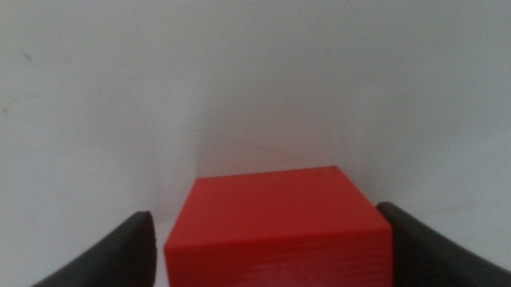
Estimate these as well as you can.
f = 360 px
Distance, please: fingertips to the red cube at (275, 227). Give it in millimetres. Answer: 31
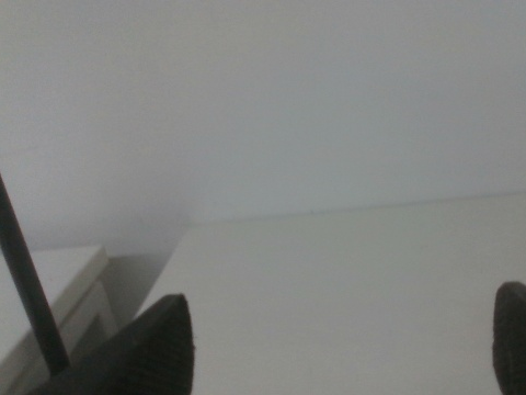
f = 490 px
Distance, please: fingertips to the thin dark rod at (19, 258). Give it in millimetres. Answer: 429
